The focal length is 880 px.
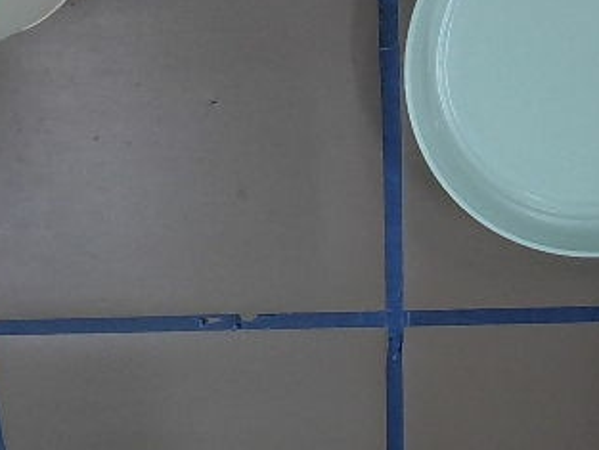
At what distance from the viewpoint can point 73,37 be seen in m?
0.464

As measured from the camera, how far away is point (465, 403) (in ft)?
1.716

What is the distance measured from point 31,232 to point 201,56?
0.467 ft

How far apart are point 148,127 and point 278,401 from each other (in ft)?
0.591

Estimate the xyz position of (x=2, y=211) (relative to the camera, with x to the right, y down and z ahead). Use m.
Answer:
(-0.164, -0.008, 0.504)

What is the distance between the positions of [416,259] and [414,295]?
0.073 feet

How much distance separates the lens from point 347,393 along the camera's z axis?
1.729ft

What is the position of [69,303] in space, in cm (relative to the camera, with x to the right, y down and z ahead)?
(-13.2, 4.5, 52.1)

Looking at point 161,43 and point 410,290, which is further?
point 410,290

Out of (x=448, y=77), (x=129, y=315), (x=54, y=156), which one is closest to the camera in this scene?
(x=448, y=77)

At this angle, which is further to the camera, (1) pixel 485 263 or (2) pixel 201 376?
(2) pixel 201 376

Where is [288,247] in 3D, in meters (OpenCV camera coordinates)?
(-0.006, 0.013, 0.497)

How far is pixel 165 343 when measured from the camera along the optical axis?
20.69 inches

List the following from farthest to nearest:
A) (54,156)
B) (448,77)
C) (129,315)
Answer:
(129,315) → (54,156) → (448,77)

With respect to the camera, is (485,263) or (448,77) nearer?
(448,77)

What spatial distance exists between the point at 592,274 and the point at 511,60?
13.3 cm

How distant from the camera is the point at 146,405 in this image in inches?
21.34

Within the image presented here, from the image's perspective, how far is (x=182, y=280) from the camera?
510 mm

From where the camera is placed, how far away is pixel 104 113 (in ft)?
1.569

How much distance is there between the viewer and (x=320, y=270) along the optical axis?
50.1cm

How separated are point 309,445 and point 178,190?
0.177 meters

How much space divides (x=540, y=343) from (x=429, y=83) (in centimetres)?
17.1

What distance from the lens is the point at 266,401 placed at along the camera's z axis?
534 mm
